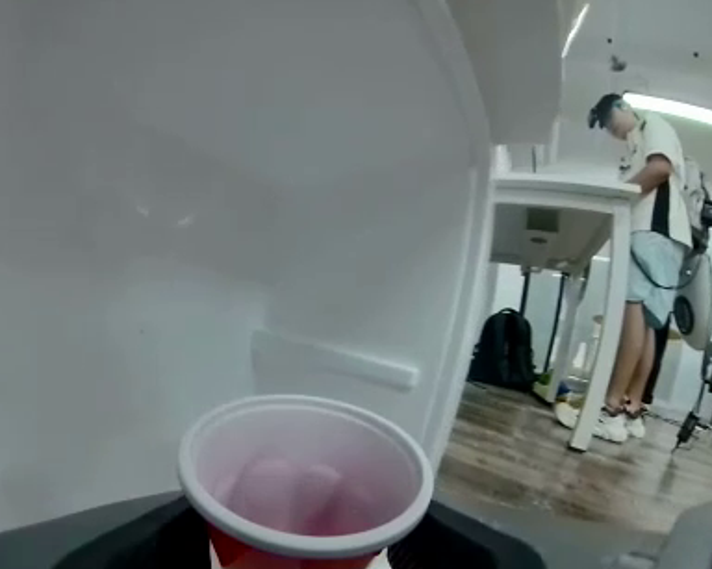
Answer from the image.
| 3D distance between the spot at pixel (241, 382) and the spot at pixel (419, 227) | 7 inches. |
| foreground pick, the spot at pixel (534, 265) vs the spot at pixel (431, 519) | The spot at pixel (431, 519). |
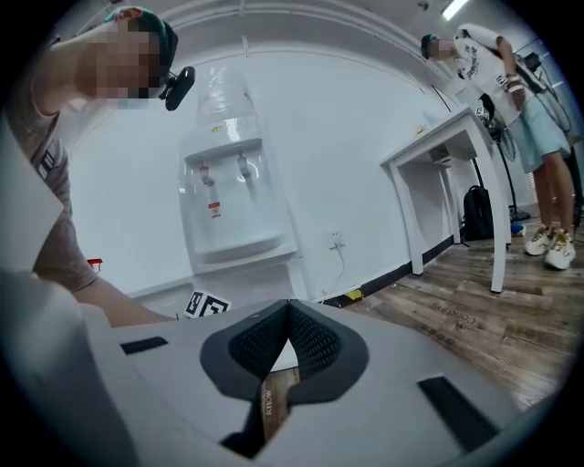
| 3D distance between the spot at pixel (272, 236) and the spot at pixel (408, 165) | 41 inches. |
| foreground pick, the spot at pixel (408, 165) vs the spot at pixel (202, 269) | The spot at pixel (202, 269). |
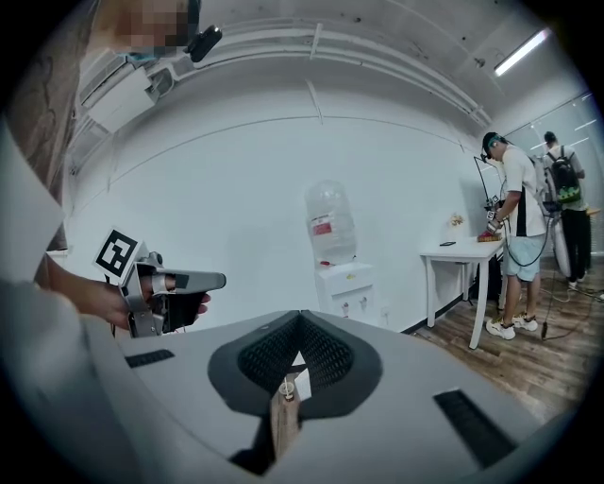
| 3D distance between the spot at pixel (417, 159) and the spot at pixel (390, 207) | 31 inches. |
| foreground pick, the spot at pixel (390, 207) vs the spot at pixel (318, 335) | The spot at pixel (318, 335). |
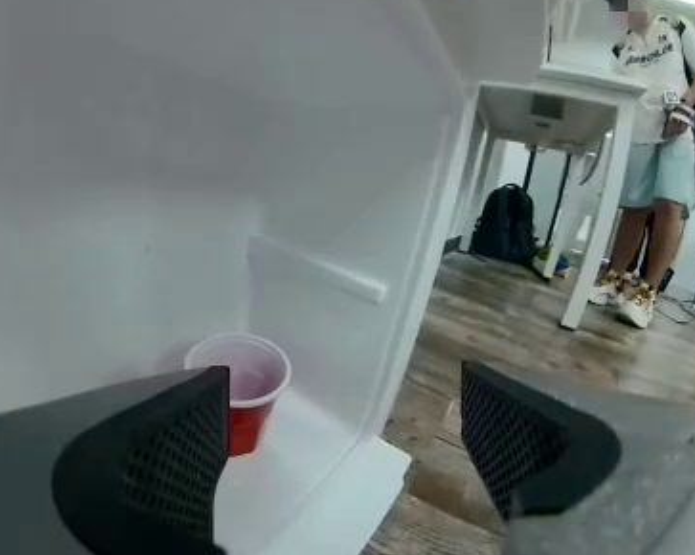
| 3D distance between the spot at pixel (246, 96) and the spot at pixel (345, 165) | 4 inches. |
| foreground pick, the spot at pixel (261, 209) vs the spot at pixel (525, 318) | The spot at pixel (261, 209). |
